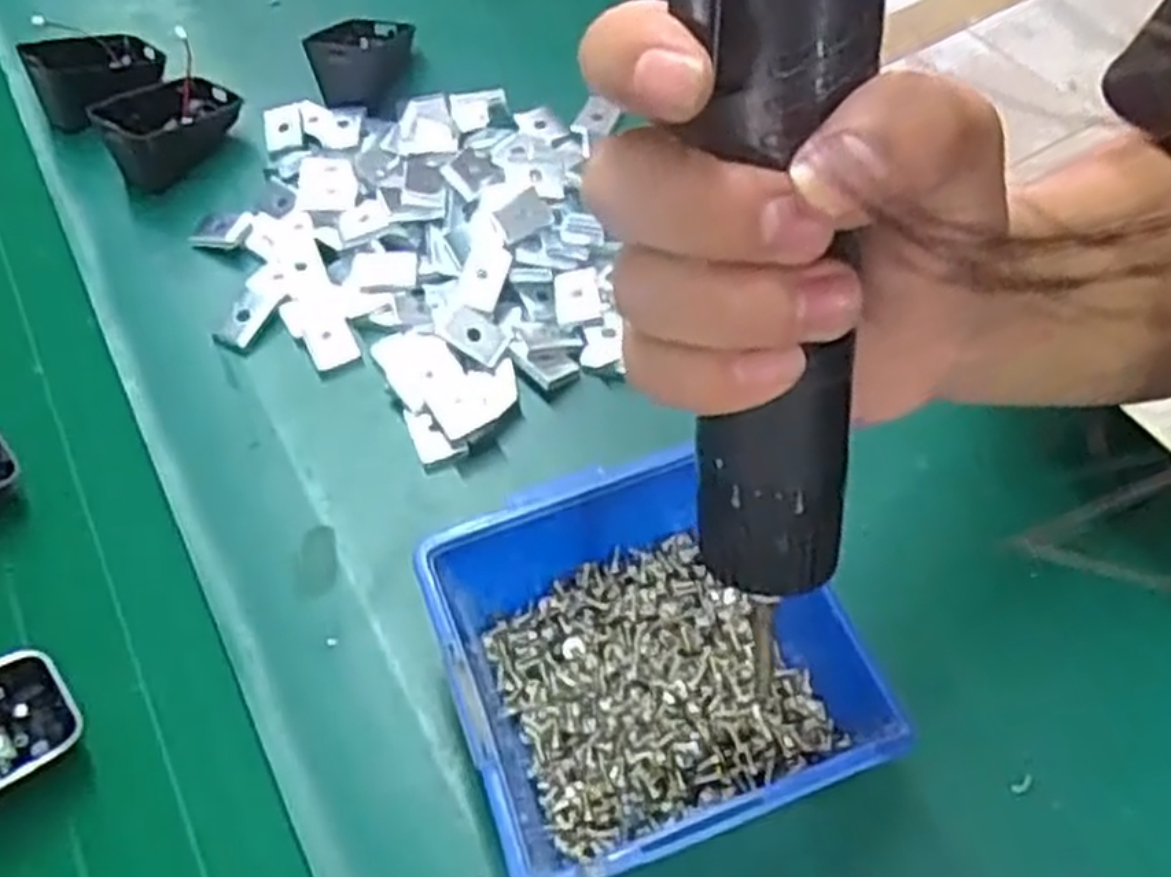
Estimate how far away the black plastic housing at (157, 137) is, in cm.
53.8
